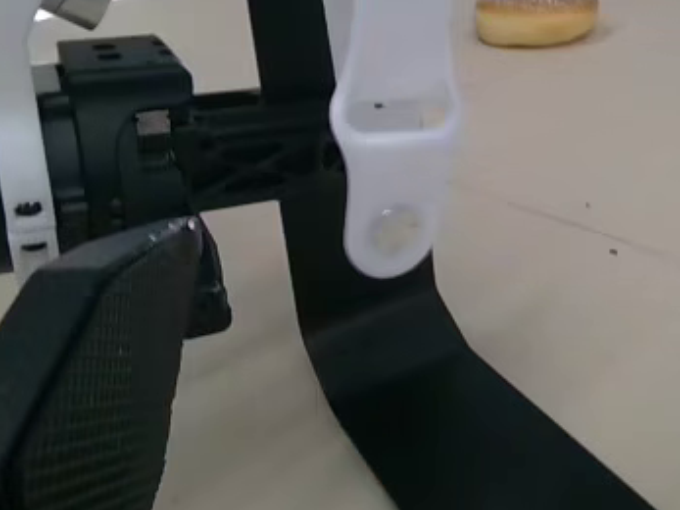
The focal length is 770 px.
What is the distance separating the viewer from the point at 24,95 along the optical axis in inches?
6.54

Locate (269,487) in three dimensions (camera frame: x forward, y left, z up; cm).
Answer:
(23.2, 2.0, -6.6)

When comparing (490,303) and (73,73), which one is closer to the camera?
(73,73)

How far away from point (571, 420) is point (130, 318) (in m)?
0.189

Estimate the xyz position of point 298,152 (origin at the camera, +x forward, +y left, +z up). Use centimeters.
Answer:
(20.3, 1.1, 2.7)

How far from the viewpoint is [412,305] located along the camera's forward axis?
27.8 cm

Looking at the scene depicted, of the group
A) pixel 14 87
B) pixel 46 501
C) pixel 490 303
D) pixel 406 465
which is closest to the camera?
pixel 46 501

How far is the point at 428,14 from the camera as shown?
159 mm

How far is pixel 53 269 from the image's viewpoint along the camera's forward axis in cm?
7.9

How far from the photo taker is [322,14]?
7.81 inches

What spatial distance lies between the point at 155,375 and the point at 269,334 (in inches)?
8.02

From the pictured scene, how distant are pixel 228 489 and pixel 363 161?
0.112 meters

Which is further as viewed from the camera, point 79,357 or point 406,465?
point 406,465

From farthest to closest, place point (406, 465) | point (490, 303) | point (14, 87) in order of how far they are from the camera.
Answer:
point (490, 303) → point (406, 465) → point (14, 87)

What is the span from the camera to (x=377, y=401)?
0.252m

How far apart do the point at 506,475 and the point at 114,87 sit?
147 millimetres

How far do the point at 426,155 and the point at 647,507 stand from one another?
11.3 centimetres

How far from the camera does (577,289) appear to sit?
0.294m

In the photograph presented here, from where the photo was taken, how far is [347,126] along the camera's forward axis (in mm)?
171

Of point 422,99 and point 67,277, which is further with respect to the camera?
point 422,99

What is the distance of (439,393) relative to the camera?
25.2cm

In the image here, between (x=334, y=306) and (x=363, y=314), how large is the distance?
0.45 inches

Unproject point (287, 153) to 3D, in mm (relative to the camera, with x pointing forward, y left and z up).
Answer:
(202, 14, 26)
